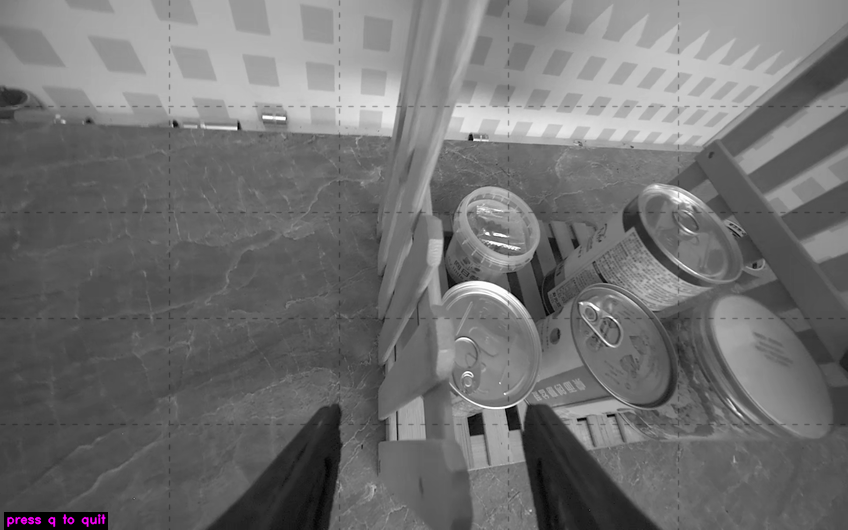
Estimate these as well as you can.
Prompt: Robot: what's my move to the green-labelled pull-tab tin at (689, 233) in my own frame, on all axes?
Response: right: 177 mm, up: 10 mm and forward: 123 mm

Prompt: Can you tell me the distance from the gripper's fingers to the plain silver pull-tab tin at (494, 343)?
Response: 99 mm

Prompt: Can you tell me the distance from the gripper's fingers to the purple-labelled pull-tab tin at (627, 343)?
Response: 159 mm

